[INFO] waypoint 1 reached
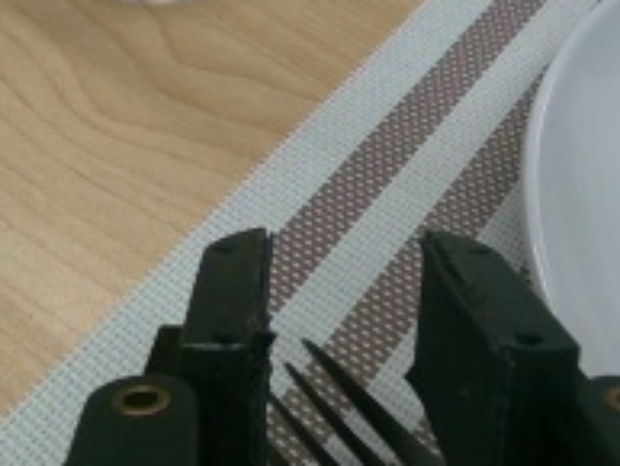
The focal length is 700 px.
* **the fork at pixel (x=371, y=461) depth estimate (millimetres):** 123
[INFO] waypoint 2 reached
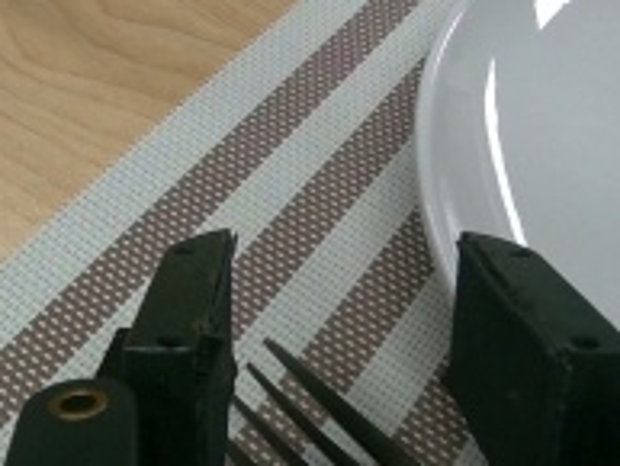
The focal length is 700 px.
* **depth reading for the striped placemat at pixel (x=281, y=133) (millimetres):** 164
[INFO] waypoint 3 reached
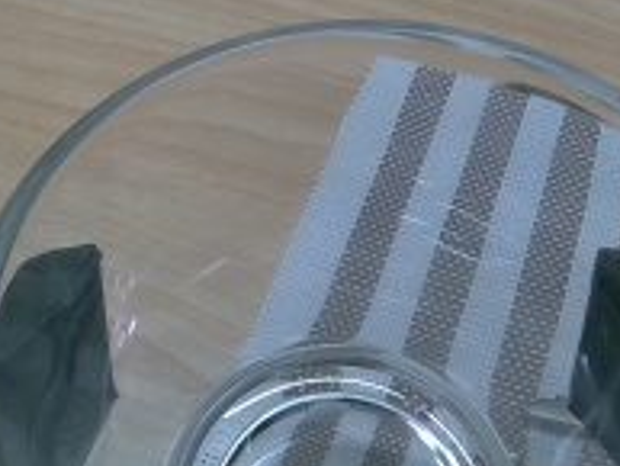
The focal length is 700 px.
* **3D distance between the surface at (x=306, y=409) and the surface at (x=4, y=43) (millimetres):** 161
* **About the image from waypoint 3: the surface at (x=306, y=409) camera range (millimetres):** 145
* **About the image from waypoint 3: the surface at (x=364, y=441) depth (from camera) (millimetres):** 140
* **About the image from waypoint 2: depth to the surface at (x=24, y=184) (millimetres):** 151
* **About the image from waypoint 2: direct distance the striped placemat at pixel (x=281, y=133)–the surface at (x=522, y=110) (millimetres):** 56
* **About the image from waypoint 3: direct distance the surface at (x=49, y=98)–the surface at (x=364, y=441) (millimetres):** 142
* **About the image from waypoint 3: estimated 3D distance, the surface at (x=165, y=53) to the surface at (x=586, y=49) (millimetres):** 134
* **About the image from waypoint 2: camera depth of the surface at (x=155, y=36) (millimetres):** 179
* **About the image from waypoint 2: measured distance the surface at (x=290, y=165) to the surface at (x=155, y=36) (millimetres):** 54
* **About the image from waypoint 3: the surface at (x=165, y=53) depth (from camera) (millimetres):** 222
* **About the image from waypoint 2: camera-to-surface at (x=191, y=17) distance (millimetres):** 184
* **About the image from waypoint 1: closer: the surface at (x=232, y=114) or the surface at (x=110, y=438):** surface at (x=110, y=438)
